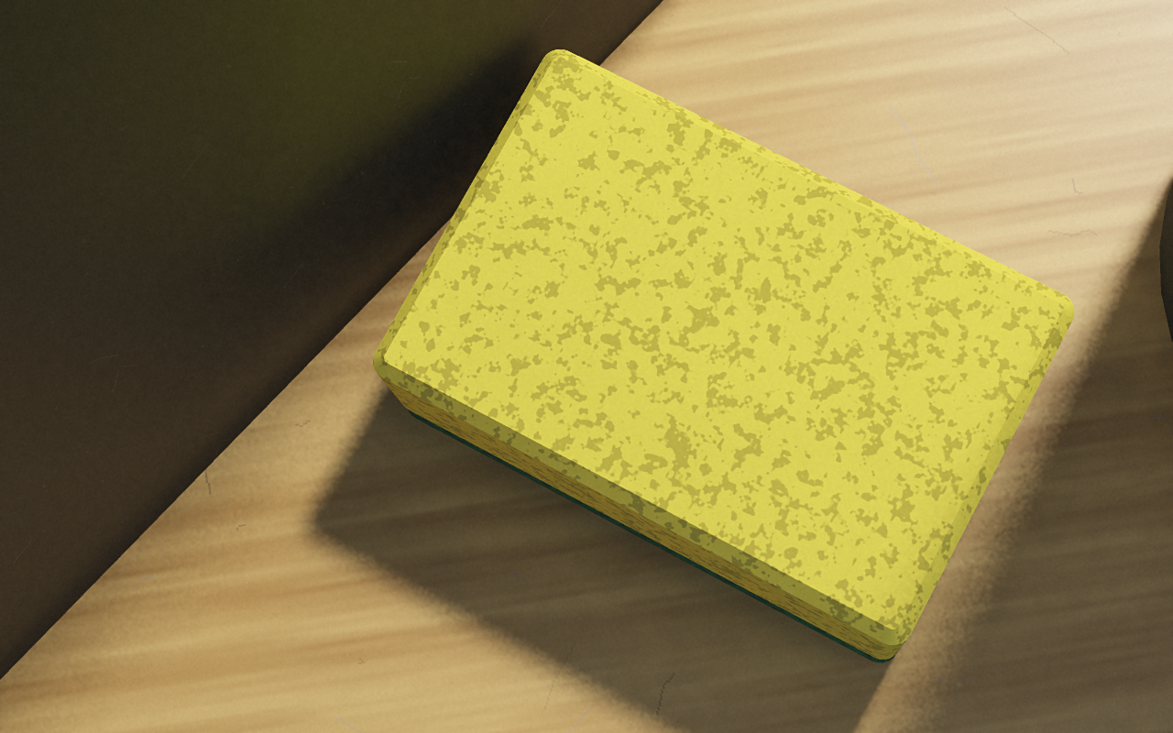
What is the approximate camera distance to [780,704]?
0.331 m

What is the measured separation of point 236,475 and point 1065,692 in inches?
5.32

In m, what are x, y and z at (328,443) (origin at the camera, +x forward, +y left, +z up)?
(0.346, 0.042, -0.013)

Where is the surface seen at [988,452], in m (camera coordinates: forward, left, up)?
(0.302, -0.057, -0.012)

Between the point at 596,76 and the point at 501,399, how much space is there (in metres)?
0.051

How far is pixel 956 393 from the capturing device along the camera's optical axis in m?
0.304

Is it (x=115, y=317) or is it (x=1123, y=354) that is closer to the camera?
(x=115, y=317)

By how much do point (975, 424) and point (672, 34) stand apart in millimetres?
92

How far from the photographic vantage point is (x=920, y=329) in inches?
12.08

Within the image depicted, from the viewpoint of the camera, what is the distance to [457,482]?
0.343 meters

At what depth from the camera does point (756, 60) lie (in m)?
0.354

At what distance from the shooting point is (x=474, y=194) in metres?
0.317

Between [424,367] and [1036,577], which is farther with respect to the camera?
[1036,577]

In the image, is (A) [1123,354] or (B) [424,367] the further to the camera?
(A) [1123,354]

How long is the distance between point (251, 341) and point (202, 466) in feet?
0.108

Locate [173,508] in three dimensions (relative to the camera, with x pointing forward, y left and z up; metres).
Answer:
(0.345, 0.067, -0.023)

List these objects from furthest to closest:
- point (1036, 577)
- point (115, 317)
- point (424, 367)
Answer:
point (1036, 577) → point (424, 367) → point (115, 317)

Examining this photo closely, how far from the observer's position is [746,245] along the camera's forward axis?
0.312m

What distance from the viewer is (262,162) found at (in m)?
0.277

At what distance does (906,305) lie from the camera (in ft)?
1.010

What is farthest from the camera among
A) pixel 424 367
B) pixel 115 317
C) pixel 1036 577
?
pixel 1036 577

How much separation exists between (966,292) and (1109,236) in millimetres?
47

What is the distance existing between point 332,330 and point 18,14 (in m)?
0.143
